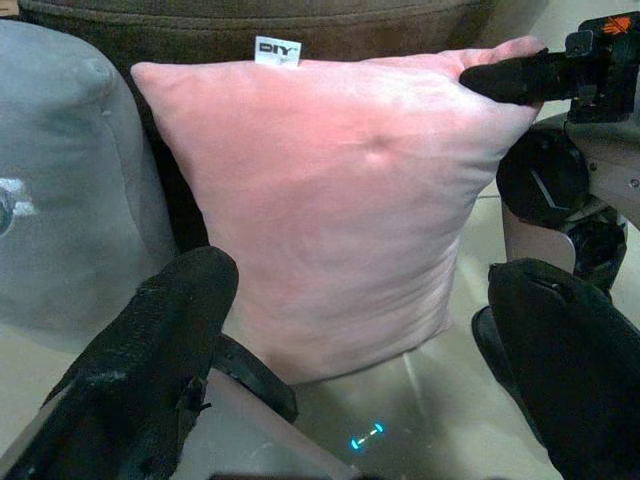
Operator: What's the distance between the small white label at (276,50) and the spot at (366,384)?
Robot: About 0.449m.
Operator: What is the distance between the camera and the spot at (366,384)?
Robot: About 0.567m.
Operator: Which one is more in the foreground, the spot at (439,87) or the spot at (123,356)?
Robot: The spot at (123,356).
